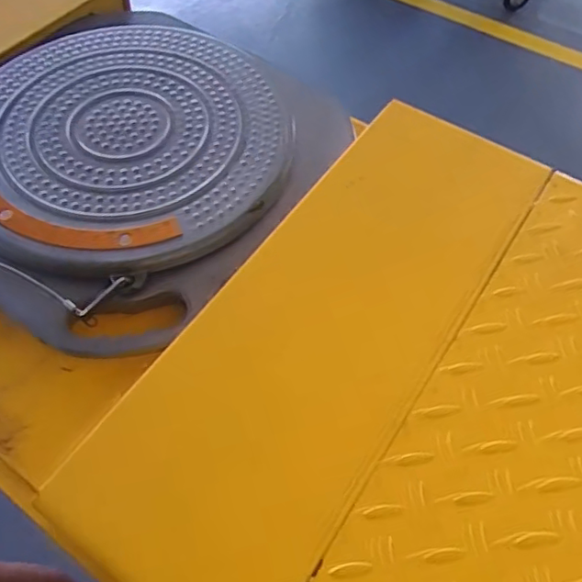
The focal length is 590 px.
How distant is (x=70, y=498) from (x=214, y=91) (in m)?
0.419

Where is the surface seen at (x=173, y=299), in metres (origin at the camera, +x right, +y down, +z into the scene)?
(-0.103, 0.007, 0.513)

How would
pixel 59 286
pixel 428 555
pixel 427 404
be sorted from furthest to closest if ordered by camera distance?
pixel 59 286, pixel 427 404, pixel 428 555

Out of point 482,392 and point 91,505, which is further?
point 482,392

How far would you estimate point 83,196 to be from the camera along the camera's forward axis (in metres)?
0.520

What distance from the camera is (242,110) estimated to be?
0.604 meters

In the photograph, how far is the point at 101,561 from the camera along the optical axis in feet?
1.247

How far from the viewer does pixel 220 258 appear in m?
0.517

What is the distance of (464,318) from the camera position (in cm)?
47.7

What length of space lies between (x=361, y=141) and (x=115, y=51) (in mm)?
303

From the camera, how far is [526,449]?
1.391 feet

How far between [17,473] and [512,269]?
1.390 ft

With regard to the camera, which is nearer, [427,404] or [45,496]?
[45,496]

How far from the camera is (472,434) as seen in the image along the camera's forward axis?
427mm

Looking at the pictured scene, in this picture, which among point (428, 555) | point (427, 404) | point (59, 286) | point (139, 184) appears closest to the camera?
point (428, 555)

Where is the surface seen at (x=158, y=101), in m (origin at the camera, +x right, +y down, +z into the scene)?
(-0.138, -0.197, 0.598)

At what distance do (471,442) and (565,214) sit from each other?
24.0cm

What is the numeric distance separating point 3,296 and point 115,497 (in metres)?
0.207

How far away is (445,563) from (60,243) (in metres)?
0.373

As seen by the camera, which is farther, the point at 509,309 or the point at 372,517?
the point at 509,309

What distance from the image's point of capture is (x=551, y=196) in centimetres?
55.2

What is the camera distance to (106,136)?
560 millimetres

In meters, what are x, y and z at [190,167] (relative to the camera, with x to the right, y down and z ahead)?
(-0.094, -0.115, 0.542)
